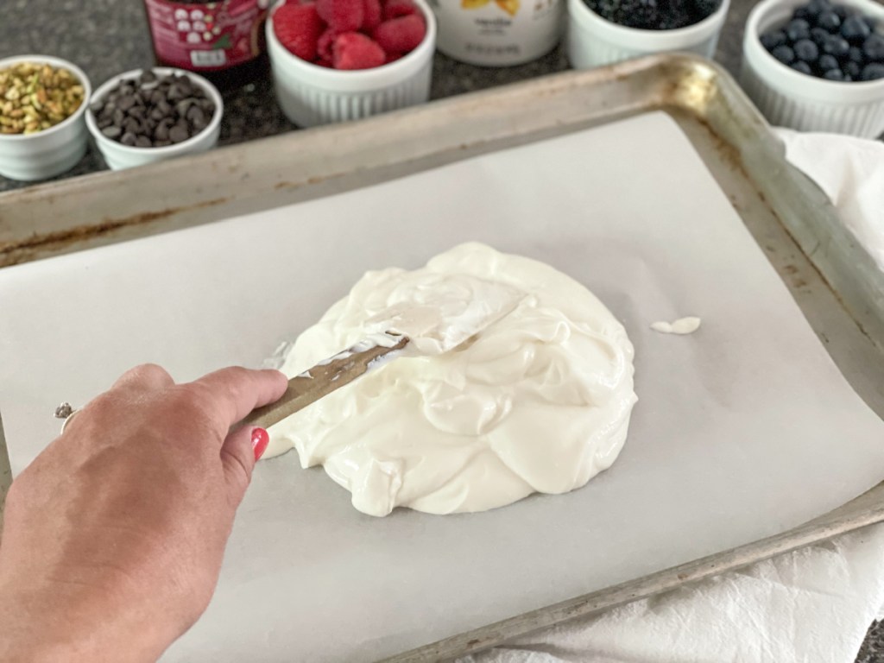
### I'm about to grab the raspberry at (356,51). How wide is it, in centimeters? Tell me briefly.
Looks like 1.8 centimeters.

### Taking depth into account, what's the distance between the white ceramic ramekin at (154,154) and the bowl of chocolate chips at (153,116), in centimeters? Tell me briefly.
Roughly 2.4 centimeters.

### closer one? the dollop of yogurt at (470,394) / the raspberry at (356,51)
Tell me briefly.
The nearer one is the dollop of yogurt.

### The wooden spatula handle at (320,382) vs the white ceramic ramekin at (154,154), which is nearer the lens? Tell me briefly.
The closer one is the wooden spatula handle.

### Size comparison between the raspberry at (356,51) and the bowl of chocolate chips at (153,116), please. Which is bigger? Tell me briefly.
The bowl of chocolate chips wins.

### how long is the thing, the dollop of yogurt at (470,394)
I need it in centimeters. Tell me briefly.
16.2 centimeters, roughly.

